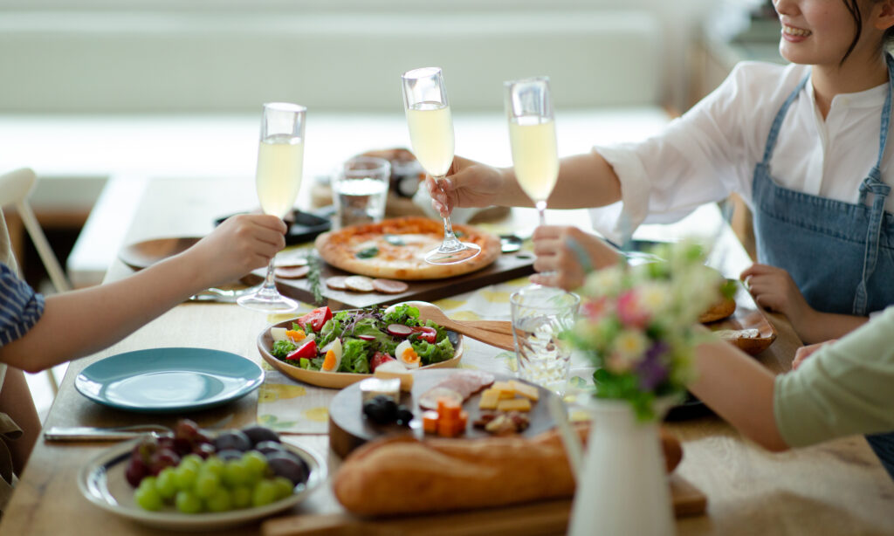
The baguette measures 0.06 meters across.
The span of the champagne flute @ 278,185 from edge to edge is 0.06 meters.
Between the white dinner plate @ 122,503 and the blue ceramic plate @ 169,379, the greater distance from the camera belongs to the blue ceramic plate.
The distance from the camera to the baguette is 1.34 meters.
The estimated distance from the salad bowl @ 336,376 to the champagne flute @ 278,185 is 0.31 meters.
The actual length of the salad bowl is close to 0.22 meters.
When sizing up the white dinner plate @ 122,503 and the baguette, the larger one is the baguette.
